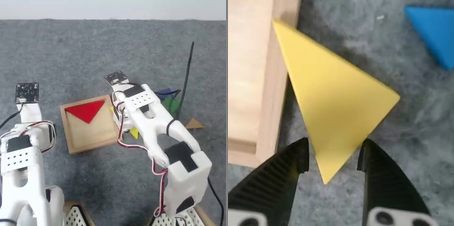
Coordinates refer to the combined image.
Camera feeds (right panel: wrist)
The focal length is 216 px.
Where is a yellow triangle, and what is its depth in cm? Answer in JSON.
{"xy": [333, 101], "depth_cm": 10.2}
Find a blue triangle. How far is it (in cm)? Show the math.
Position in the image: (446, 34)
Edge pixels: (439, 8), (439, 63)
Span in pixels = 63 - 8 = 55 px
Physical span ~ 2.5 cm
Depth = focal length * physical span / span in pixels = 216 * 2.5 / 55 = 9.8 cm
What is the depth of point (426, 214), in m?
0.08
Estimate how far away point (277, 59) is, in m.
0.10
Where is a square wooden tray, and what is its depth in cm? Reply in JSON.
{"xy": [275, 91], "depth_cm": 10.9}
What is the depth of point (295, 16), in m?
0.09
